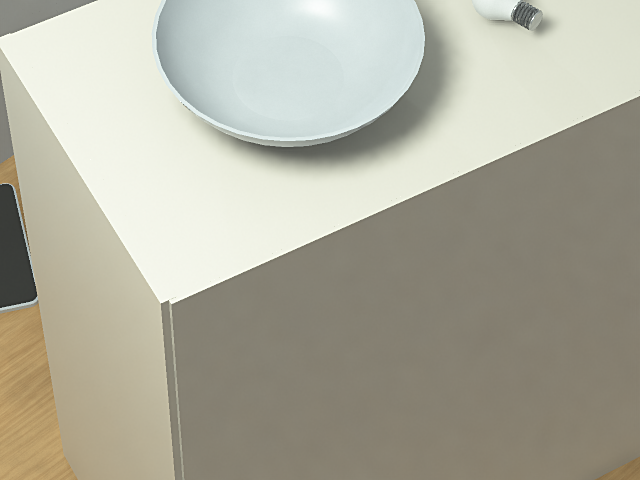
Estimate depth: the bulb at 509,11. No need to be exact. 147 cm.
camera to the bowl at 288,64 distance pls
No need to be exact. 146 cm.
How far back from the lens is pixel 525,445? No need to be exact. 180 cm.
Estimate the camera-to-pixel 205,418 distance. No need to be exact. 148 cm.
